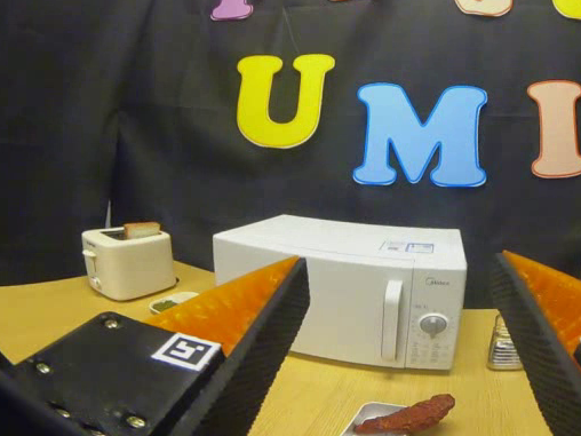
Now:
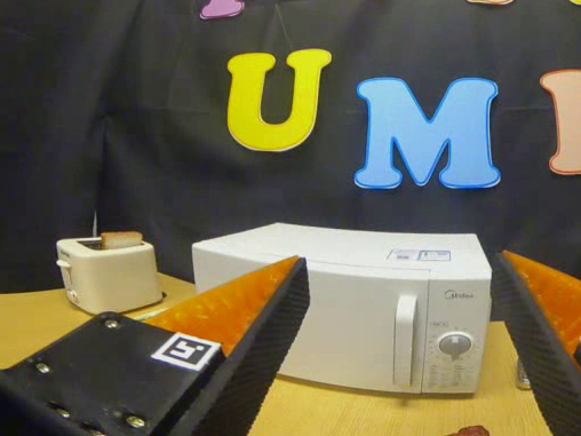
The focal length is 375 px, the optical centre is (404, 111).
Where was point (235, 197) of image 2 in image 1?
[244, 190]
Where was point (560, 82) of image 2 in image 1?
[546, 92]
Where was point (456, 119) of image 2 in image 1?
[448, 124]
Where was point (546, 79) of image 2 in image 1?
[533, 89]
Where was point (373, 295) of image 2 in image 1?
[365, 281]
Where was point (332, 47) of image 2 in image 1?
[335, 52]
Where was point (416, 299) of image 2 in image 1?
[402, 284]
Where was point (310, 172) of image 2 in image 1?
[313, 168]
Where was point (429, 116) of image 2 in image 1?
[423, 120]
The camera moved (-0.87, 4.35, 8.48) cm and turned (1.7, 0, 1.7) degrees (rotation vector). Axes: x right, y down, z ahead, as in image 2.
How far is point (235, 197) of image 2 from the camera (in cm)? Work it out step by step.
Same point in image 1: (244, 190)
Lens distortion: too large to triangulate
Estimated depth ≈ 87.3 cm
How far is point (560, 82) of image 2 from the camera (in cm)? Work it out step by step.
Same point in image 1: (546, 92)
Lens distortion: too large to triangulate
Estimated depth ≈ 89.9 cm
